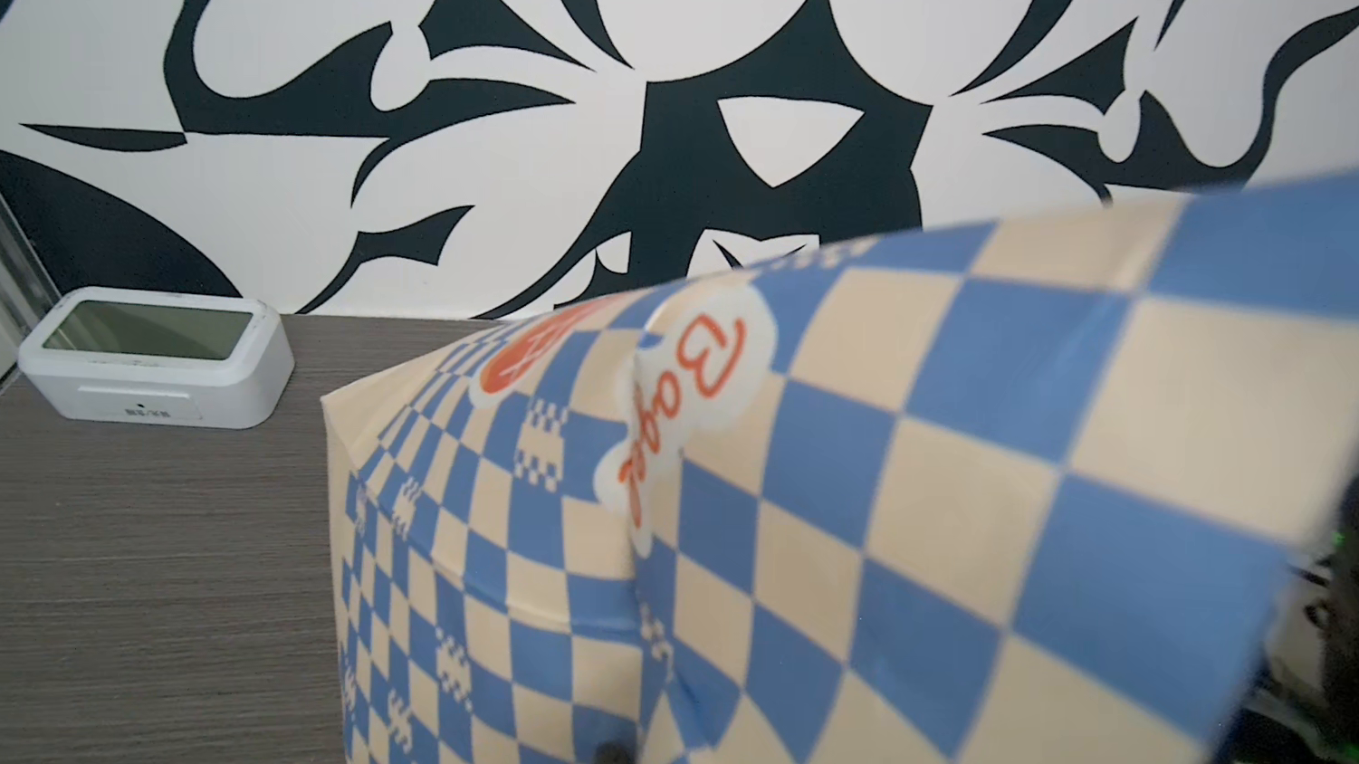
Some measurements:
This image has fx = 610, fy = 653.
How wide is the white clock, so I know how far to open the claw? 8.5 centimeters.
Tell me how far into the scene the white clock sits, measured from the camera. 37.5 centimeters.
